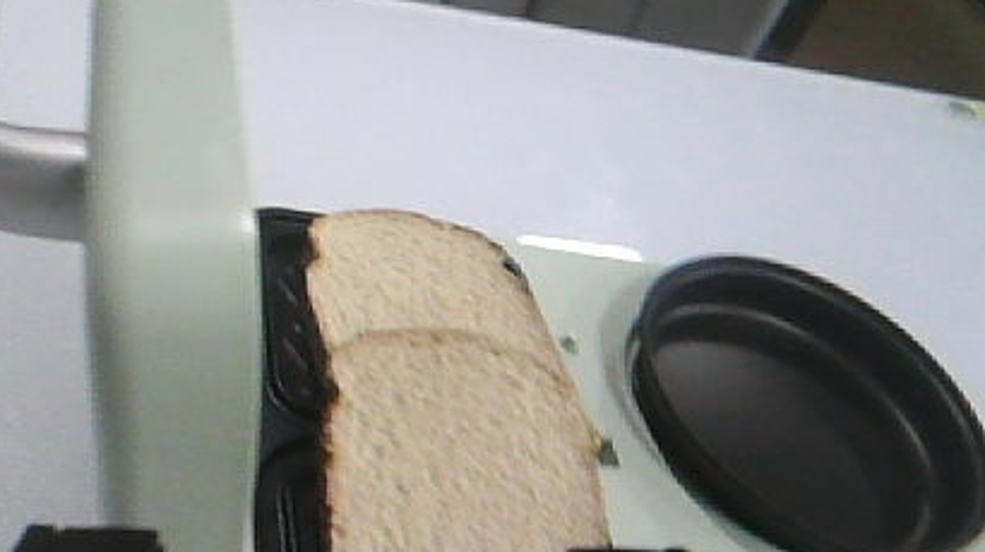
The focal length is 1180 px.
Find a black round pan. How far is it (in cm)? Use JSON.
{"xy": [796, 409], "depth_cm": 53.4}
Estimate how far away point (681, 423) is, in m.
0.47
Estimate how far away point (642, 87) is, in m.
0.82
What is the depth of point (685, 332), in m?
0.54
